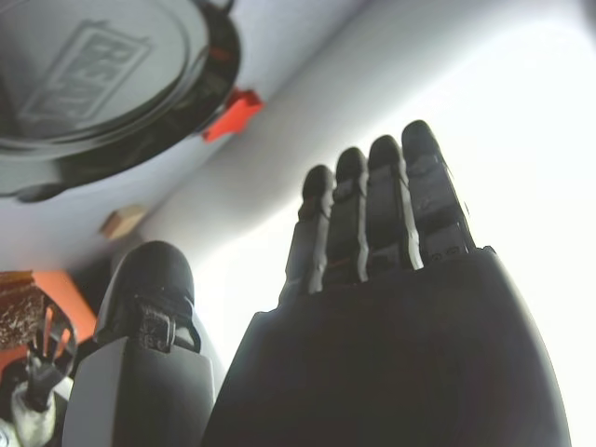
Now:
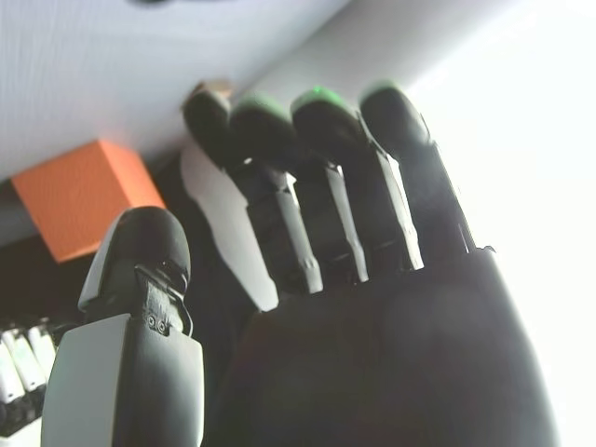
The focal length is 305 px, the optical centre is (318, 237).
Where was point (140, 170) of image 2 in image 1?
[67, 287]
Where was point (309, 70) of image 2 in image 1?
[213, 186]
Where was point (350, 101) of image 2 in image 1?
[250, 207]
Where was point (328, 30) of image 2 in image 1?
[221, 157]
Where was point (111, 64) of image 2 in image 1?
[25, 225]
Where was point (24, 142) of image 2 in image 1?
out of view
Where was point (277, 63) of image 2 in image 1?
[185, 183]
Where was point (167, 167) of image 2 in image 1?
[98, 272]
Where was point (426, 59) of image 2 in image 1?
[299, 175]
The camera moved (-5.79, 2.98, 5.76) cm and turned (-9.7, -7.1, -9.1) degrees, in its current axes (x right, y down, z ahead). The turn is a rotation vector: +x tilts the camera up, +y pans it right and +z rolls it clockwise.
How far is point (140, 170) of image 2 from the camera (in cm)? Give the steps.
Match in image 1: (67, 287)
Lens distortion: small
With the camera's turn undone = (67, 287) rotated by (9.7, 7.1, 9.1) degrees = (125, 199)
Disparity in y = 199 − 170 = 29 px
Pixels from centre = 199 − 237 = -38 px
Depth = (focal length × move down − pixels from centre × move ahead) / disparity = (305 × 2.98 − (-38) × 5.76) / 29 = (908.9 − (-218.88)) / 29 = 1127.78 / 29 = 38.9 cm
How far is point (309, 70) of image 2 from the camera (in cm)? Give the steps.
Match in image 1: (213, 186)
Lens distortion: small
With the camera's turn undone = (213, 186) rotated by (9.7, 7.1, 9.1) degrees = (263, 120)
Disparity in y = 120 − 70 = 50 px
Pixels from centre = 120 − 237 = -117 px
Depth = (focal length × move down − pixels from centre × move ahead) / disparity = (305 × 2.98 − (-117) × 5.76) / 50 = (908.9 − (-673.92)) / 50 = 1582.82 / 50 = 31.7 cm
